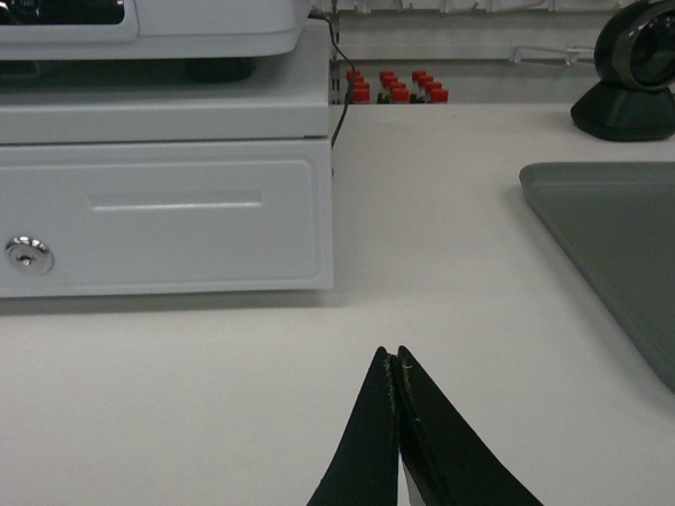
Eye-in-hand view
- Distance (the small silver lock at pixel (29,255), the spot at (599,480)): 26 cm
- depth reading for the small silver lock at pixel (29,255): 22 cm
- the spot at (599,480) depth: 16 cm
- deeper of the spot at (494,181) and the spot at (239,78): the spot at (494,181)
